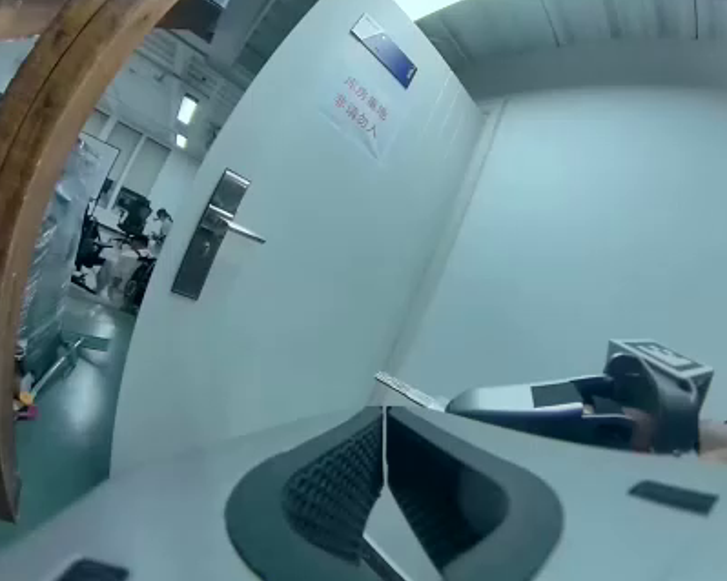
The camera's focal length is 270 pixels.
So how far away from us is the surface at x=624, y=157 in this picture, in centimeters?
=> 69.1 cm
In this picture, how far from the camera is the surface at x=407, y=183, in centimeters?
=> 97.6 cm
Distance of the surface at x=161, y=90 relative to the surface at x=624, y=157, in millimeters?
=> 5068 mm
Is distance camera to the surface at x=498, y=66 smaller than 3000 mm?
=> yes
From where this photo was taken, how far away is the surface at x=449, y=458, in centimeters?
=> 7.2 cm
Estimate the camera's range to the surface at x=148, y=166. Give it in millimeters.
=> 4164 mm
